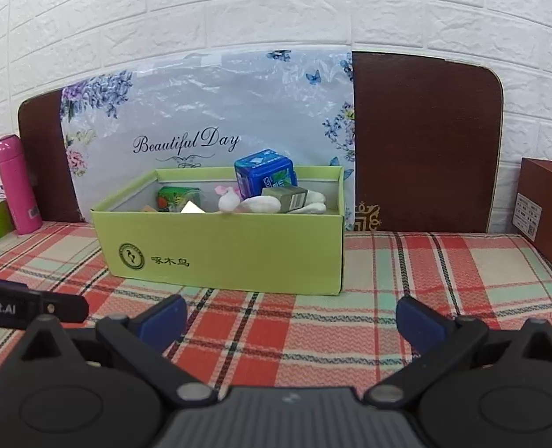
In camera coordinates, the brown headboard at pixel (426, 144) has a depth of 38 cm.
The distance of the brown headboard at pixel (426, 144) from the spot at (463, 264) is about 16 cm.
The distance between the lens and the spot at (84, 293) is 33 cm.
Comparing the spot at (77, 199) and the spot at (463, 264), the more distant object is the spot at (77, 199).
From where the picture was taken, the spot at (362, 384) is about 22 cm away.
The spot at (300, 7) lies at roughly 36 cm from the camera.
